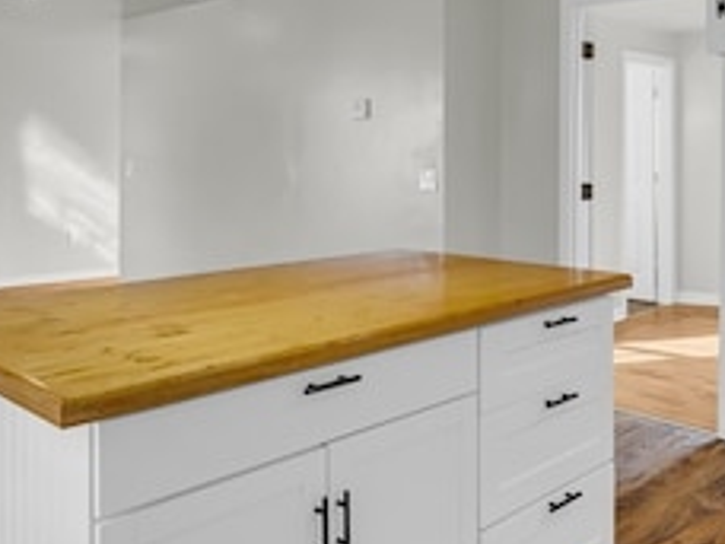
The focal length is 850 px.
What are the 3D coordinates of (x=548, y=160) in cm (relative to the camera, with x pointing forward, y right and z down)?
(434, 98, -59)

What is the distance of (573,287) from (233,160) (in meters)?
4.00

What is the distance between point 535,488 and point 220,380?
3.56 ft

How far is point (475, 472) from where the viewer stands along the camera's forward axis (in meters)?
2.07

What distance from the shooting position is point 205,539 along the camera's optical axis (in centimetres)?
157

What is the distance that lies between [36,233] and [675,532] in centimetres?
686

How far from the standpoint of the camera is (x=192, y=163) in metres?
6.29

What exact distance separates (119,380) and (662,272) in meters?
5.81

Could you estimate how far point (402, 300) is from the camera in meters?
2.07

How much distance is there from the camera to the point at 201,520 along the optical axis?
1562 millimetres

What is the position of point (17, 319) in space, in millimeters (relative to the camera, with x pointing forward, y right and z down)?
(1894, -695, 79)

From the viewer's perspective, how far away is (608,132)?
19.5ft

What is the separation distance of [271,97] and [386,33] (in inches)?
46.8

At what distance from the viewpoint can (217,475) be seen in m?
1.57

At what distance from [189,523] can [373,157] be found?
3382 mm

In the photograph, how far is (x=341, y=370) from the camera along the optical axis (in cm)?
174

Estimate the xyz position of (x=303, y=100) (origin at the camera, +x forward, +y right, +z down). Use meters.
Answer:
(5.23, -0.34, -1.08)

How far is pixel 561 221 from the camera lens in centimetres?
434
